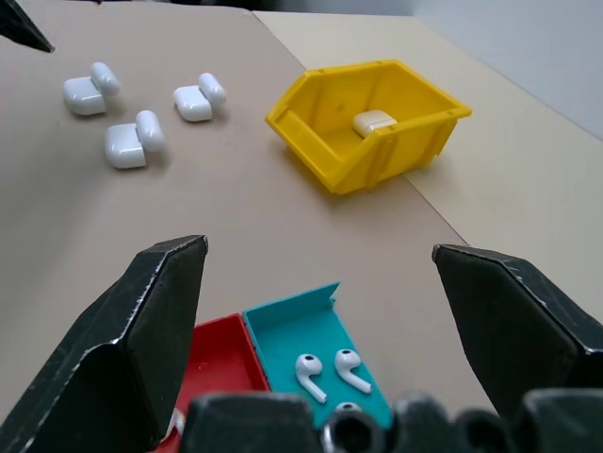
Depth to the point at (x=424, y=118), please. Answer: 35.0 cm
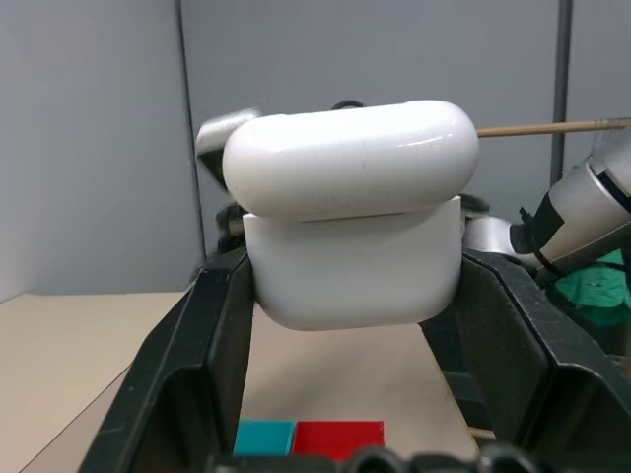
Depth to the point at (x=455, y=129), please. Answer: 7.3 cm
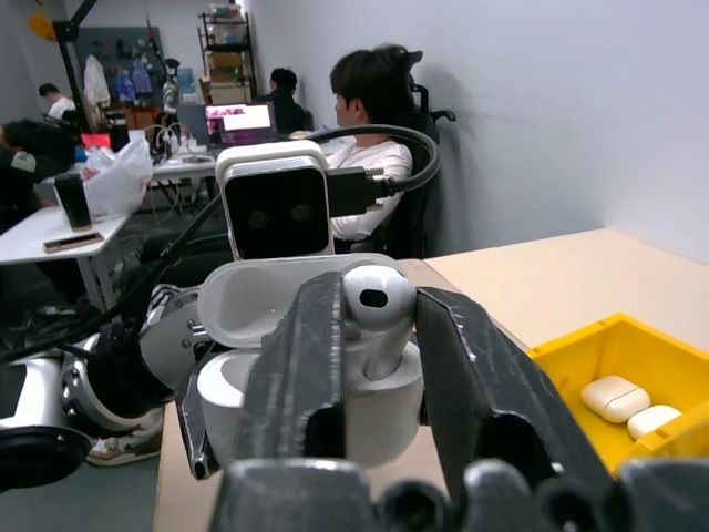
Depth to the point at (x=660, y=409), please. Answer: 36.5 cm
